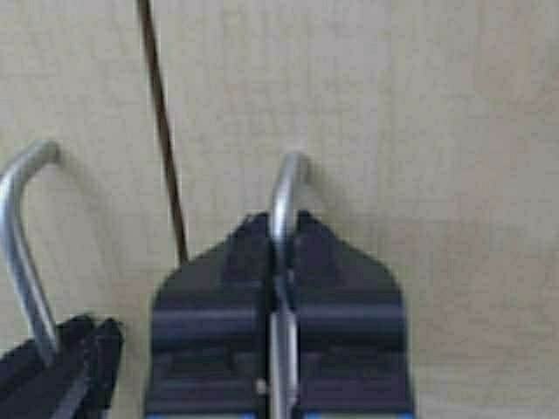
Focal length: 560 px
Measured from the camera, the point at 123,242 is 20 cm away.
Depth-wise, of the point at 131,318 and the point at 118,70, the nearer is the point at 118,70.
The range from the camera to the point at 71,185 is 19 cm.
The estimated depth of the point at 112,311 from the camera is 22 cm.
